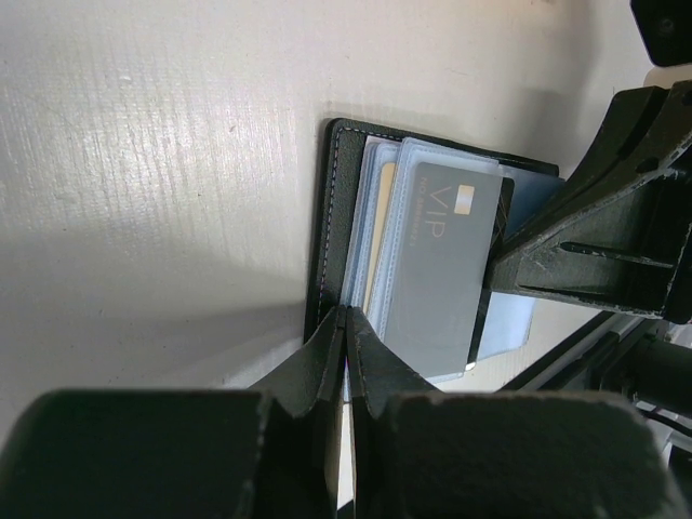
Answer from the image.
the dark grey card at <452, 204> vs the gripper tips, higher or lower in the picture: Higher.
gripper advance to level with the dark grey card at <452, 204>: 1.5 inches.
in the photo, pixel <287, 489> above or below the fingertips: Below.
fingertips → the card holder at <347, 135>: 2.4 inches.
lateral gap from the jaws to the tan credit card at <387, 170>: Right 0.6 inches.
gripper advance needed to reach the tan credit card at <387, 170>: 1.3 inches.
